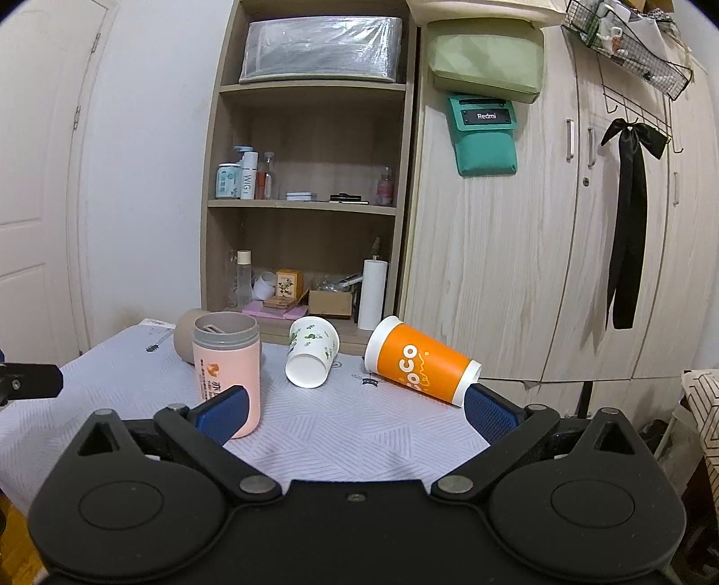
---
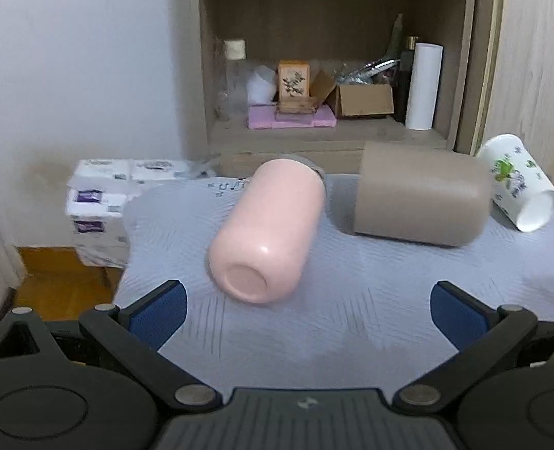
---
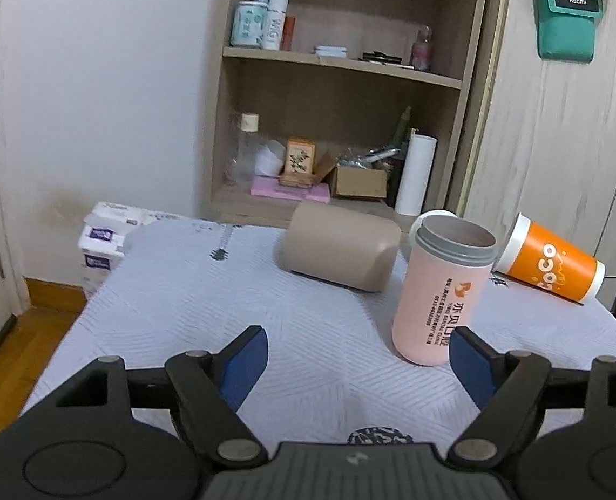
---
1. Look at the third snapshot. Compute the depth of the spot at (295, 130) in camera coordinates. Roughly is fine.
approximately 100 centimetres
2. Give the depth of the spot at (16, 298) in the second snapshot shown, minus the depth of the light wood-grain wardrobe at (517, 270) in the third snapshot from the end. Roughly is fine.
49 centimetres
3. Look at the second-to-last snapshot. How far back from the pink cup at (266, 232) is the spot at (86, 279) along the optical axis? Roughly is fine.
approximately 105 centimetres
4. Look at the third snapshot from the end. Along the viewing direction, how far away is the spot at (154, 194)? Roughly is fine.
approximately 107 centimetres
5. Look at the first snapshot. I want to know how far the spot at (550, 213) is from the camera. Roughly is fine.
approximately 64 centimetres
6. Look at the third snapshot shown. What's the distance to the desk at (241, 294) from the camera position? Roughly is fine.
approximately 38 centimetres
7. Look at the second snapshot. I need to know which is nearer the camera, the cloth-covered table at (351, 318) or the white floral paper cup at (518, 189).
the cloth-covered table
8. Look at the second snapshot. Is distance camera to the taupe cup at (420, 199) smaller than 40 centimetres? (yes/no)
yes
